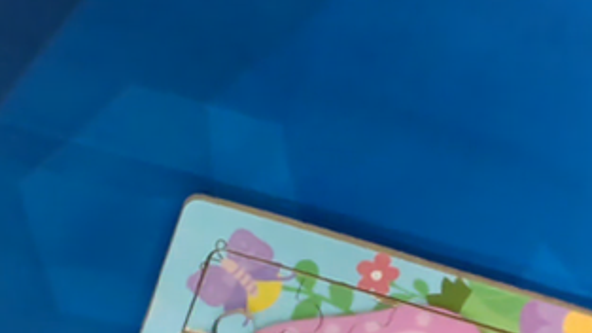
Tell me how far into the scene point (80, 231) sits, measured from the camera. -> Its depth is about 10.2 in.
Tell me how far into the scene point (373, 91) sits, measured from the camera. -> Its depth is about 10.1 in.
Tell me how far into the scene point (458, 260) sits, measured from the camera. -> Its depth is about 10.9 in.
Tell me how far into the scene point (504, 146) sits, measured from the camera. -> Its depth is about 10.5 in.
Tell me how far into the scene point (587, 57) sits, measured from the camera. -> Its depth is about 10.3 in.
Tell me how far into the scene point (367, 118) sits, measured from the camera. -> Its depth is about 10.2 in.
